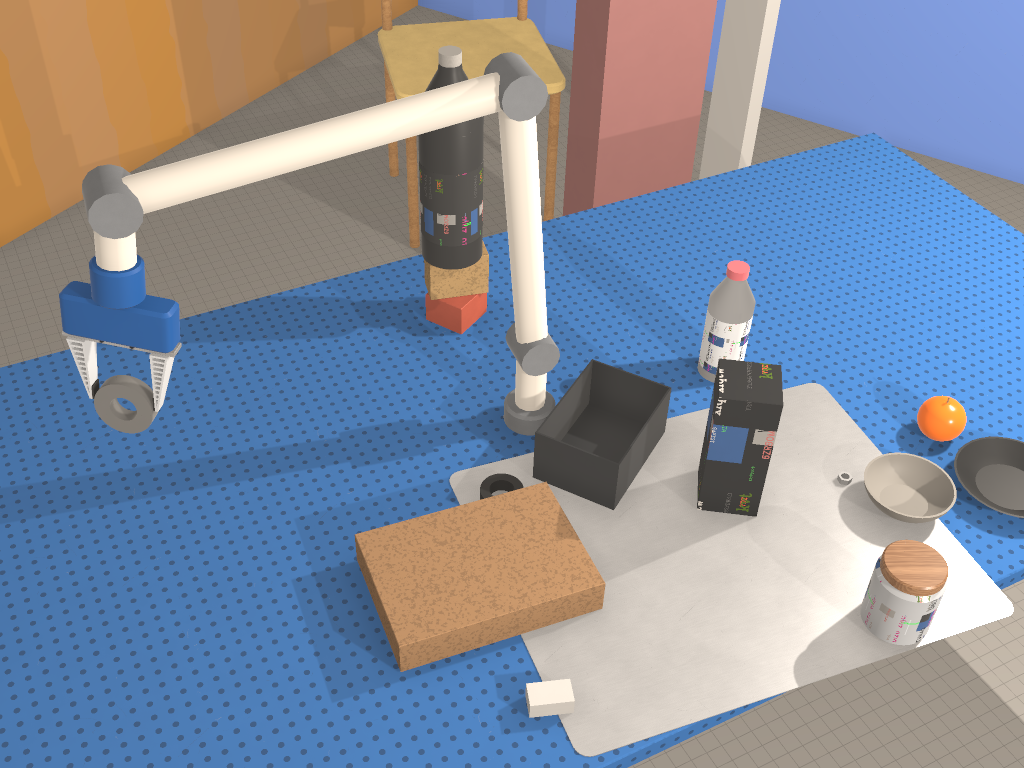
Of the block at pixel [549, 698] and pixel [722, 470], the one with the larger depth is pixel [722, 470].
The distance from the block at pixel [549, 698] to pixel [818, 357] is 73 cm.
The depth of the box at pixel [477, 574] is 133 cm.
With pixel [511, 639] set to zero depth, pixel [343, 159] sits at 223 cm.
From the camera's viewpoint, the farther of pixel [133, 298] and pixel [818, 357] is pixel [818, 357].
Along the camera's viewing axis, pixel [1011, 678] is 220 cm out.
